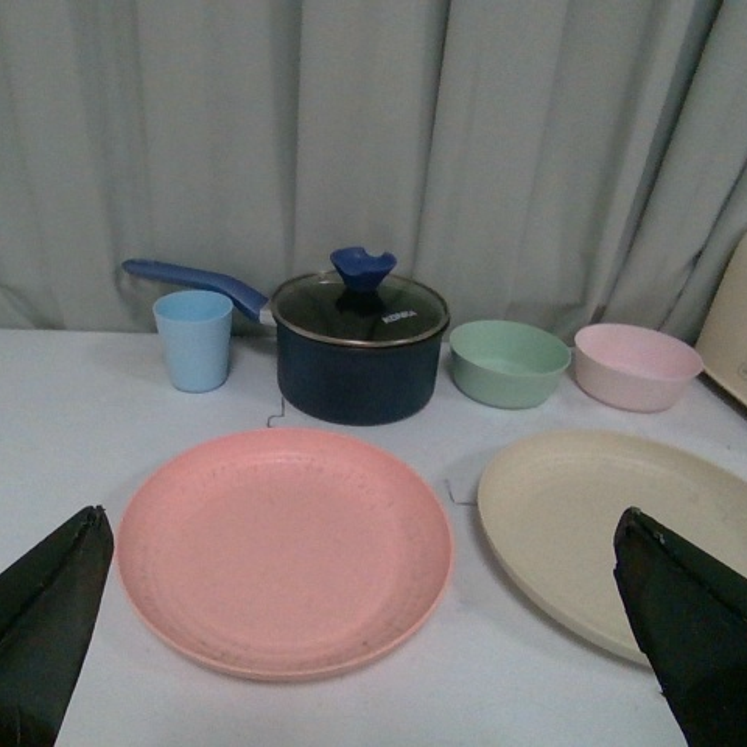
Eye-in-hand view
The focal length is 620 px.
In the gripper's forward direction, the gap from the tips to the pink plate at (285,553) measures 24.5cm.
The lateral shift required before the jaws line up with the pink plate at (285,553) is 1.4cm to the left.
